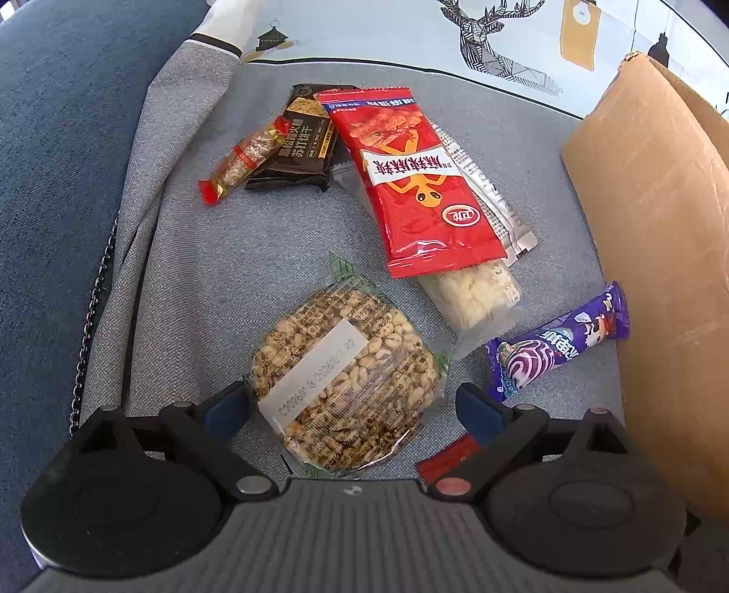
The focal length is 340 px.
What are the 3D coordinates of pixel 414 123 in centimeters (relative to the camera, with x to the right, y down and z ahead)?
(3.6, -11.2, 18.6)

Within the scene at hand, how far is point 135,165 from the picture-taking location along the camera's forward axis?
0.478ft

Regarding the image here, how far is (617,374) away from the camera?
177mm

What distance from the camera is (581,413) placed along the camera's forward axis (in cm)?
16.7

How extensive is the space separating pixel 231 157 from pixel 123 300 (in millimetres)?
106

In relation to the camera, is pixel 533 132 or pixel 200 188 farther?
pixel 533 132

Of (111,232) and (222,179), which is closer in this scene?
(111,232)

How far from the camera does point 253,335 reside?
0.553 ft

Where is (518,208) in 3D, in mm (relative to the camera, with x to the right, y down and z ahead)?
(114, -68, 212)

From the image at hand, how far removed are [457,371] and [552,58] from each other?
41.8 cm

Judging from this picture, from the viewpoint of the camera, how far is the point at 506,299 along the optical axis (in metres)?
0.159

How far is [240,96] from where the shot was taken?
230mm

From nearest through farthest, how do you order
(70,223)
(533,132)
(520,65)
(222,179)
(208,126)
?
1. (70,223)
2. (222,179)
3. (208,126)
4. (533,132)
5. (520,65)

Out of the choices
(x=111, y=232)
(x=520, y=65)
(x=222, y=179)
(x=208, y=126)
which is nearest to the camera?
(x=111, y=232)

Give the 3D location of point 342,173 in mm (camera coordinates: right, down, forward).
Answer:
(-8, -80, 194)

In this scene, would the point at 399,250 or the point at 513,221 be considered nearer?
the point at 399,250

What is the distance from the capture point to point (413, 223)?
0.157 metres

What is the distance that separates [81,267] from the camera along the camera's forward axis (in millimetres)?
122

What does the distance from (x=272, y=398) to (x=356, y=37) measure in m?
0.345

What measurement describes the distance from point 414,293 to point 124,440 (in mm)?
153

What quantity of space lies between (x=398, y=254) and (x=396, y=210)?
0.076ft

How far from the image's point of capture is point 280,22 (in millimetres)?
274

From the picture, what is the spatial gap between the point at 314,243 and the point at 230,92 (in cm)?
17.1
